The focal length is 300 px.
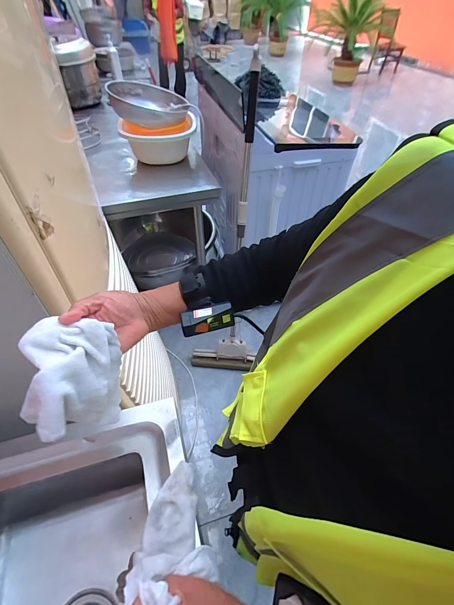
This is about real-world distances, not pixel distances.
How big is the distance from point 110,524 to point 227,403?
34.55 inches

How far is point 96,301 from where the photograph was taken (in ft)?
1.20

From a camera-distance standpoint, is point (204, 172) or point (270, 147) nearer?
point (270, 147)

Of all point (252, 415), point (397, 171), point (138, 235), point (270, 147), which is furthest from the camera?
point (138, 235)

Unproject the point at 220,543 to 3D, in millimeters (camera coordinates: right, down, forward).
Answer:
(-22, 846, 1065)

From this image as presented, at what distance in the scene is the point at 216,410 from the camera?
1412mm

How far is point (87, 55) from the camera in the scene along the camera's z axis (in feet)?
6.10

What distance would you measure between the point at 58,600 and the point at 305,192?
136.1 centimetres

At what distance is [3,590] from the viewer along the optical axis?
21.06 inches

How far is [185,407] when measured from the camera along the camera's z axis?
4.622ft

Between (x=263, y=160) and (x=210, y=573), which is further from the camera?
(x=263, y=160)

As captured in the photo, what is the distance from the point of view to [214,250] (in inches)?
80.77

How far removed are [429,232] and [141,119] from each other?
4.086ft

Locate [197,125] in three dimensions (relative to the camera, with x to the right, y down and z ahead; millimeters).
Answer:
(-126, -749, 1284)

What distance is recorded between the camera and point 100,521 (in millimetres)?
609

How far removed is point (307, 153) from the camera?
3.632 ft

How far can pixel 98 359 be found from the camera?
1.156 feet

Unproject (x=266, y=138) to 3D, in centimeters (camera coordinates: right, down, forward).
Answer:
(13.6, -56.0, 103.6)

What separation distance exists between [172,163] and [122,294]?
1.08 meters

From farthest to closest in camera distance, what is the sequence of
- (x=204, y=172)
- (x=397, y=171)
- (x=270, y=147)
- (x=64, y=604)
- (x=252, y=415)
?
(x=204, y=172) → (x=270, y=147) → (x=64, y=604) → (x=252, y=415) → (x=397, y=171)

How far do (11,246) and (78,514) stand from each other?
0.56 m

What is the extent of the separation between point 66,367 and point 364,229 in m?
0.30

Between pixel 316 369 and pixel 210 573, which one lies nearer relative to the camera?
pixel 316 369
